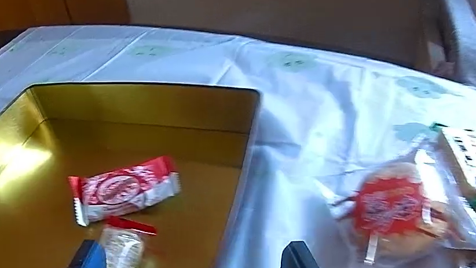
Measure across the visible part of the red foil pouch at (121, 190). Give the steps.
True span ≈ 9.1 cm
Opposite edges: (74, 202), (178, 178)
Span in the image = √((178 − 74)² + (202 − 178)²) = 107 px
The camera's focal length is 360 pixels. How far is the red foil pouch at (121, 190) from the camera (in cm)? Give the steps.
Depth = focal length × true span ÷ span in the image = 360 × 9.1 ÷ 107 = 30.6 cm
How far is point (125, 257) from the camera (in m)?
0.23
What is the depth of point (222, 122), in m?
0.34
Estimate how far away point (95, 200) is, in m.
0.29
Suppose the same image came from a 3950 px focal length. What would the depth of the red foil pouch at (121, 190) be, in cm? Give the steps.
Depth = focal length × true span ÷ span in the image = 3950 × 9.1 ÷ 107 = 335.9 cm
